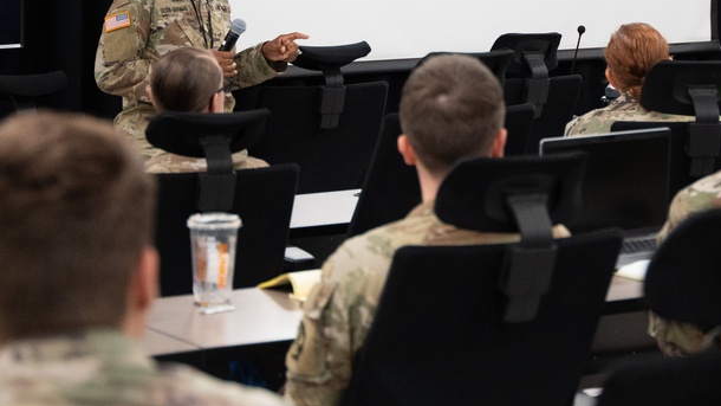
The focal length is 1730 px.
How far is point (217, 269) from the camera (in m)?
3.240
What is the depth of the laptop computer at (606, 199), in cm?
367.6
